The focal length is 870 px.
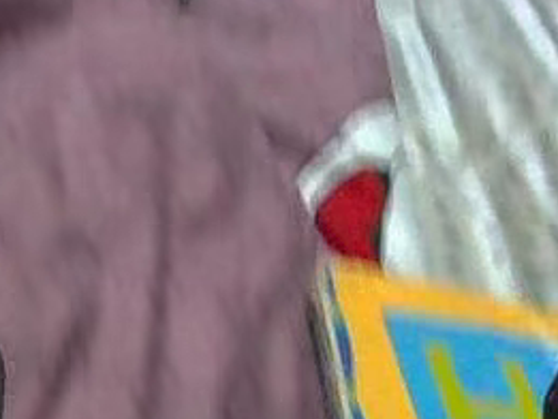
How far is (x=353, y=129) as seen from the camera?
0.31m

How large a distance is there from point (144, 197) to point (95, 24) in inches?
2.36

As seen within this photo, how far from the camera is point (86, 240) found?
19.0 centimetres

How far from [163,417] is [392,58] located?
0.28m

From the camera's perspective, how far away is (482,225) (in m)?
0.34

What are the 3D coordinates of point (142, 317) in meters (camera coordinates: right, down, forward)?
(-0.030, 0.024, 0.189)

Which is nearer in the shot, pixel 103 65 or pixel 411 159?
pixel 103 65

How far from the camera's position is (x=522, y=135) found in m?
0.40

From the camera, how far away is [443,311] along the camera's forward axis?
27.0 centimetres

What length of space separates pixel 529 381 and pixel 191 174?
122 millimetres

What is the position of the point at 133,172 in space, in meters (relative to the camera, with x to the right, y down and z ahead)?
(-0.035, -0.009, 0.211)

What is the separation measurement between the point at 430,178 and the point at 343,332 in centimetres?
13.0

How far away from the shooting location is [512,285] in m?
0.32

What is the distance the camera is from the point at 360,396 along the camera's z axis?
228 mm

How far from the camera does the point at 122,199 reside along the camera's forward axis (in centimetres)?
20.3

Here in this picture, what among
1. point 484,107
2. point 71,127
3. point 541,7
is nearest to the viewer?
point 71,127

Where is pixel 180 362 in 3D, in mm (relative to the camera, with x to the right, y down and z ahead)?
(-22, 34, 190)

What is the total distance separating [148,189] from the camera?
0.21 meters

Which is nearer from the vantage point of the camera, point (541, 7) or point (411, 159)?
point (411, 159)

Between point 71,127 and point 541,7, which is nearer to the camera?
point 71,127

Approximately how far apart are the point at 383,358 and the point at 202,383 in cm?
7.0

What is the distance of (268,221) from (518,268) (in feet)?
0.43

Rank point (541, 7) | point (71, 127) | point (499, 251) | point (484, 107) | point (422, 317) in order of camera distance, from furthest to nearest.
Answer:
1. point (541, 7)
2. point (484, 107)
3. point (499, 251)
4. point (422, 317)
5. point (71, 127)
